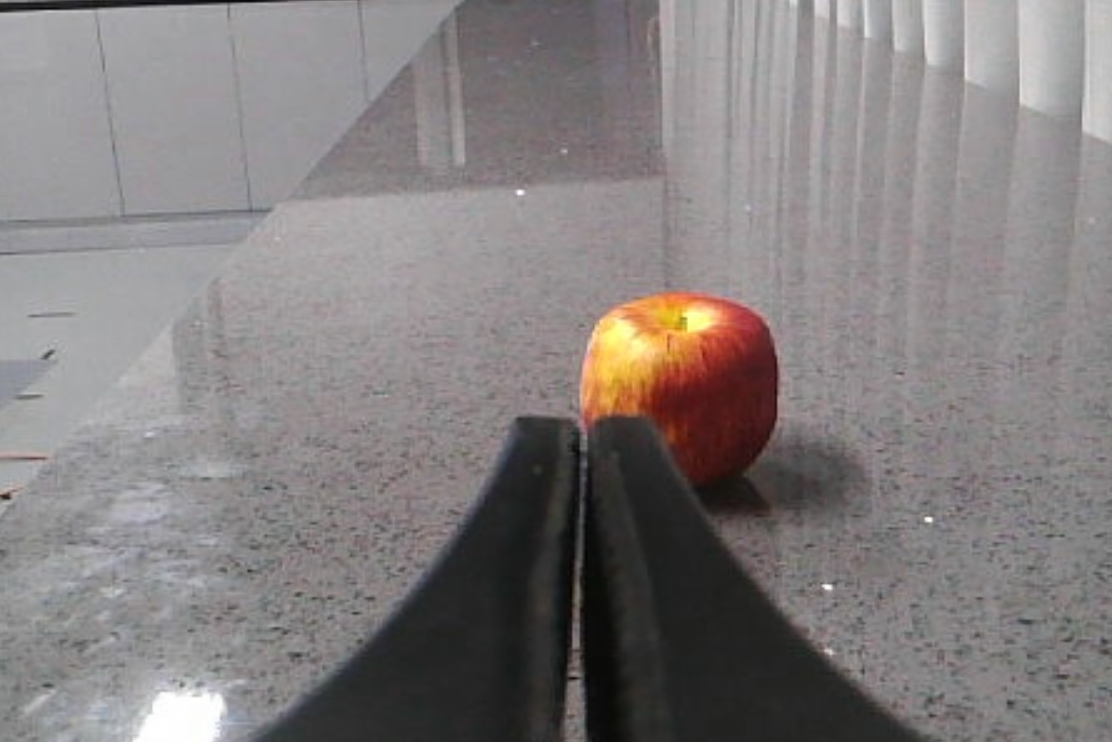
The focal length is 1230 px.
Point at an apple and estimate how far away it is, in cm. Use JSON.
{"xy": [683, 380], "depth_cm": 41.6}
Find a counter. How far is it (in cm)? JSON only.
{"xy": [1040, 513], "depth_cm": 42.1}
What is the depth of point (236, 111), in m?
3.889
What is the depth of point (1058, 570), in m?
0.386
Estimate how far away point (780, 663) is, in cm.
8.1
